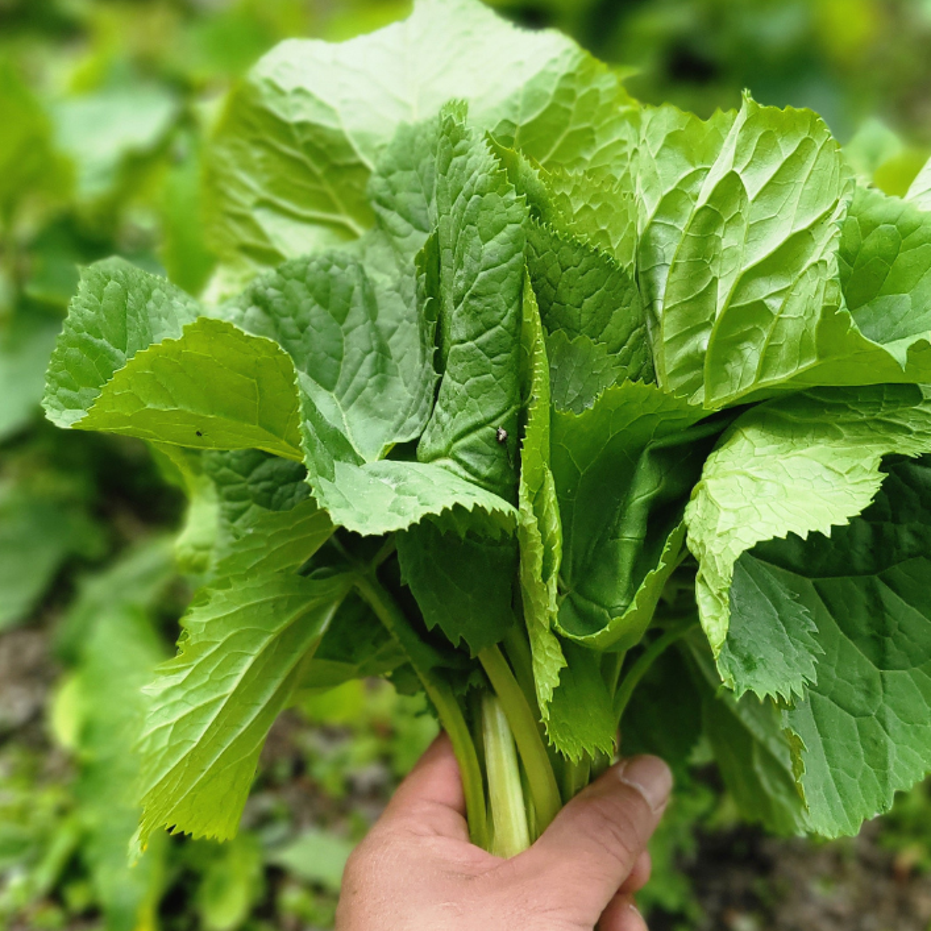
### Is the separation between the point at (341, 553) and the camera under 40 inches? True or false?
True.

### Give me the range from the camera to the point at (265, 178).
22.0 inches.

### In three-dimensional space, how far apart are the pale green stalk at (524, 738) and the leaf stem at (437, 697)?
1.1 inches.

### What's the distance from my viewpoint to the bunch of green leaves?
18.1 inches.

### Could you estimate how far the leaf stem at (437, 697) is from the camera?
20.4 inches.

